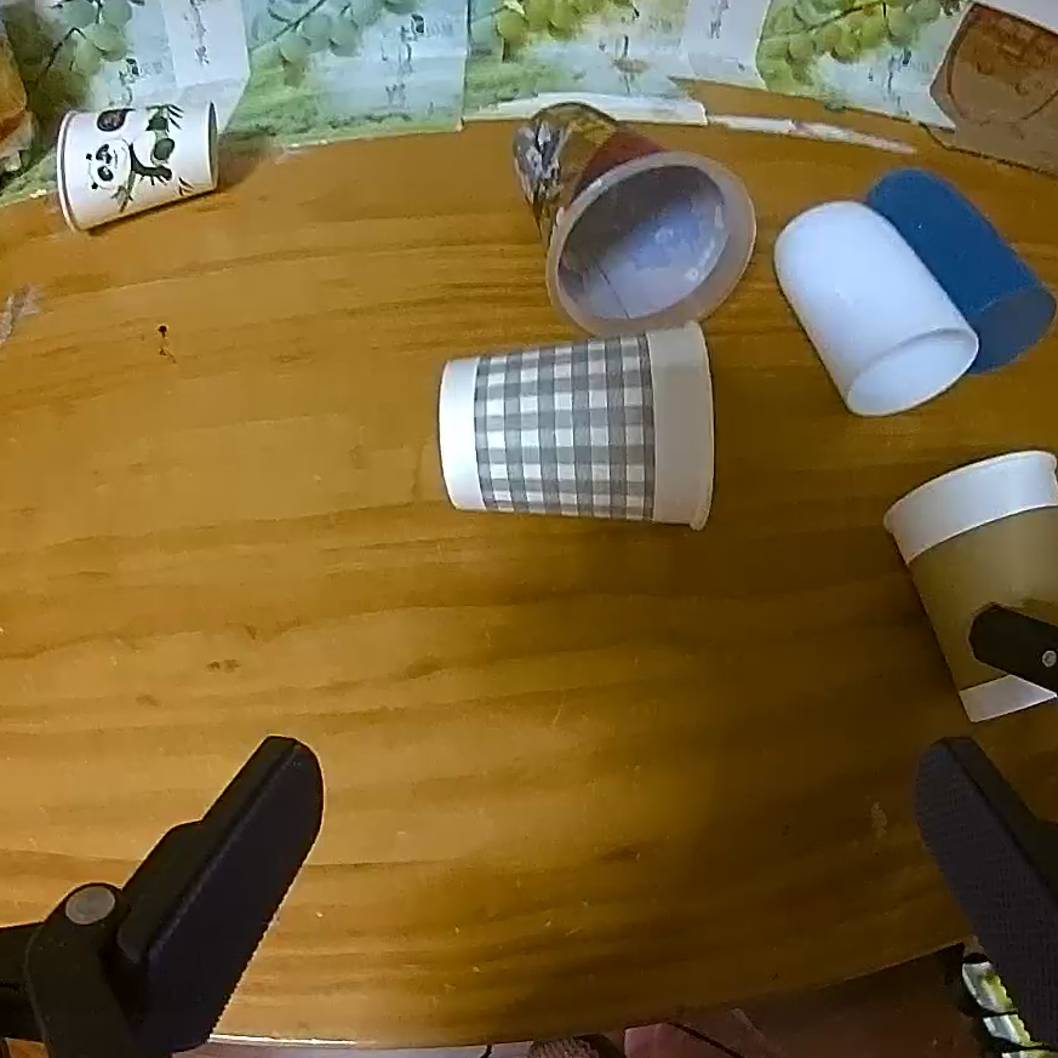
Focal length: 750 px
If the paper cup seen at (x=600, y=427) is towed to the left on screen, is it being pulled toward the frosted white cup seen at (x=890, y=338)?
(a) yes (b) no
b
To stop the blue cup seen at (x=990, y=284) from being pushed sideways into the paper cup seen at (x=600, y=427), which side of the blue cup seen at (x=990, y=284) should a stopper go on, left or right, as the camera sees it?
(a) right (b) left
b
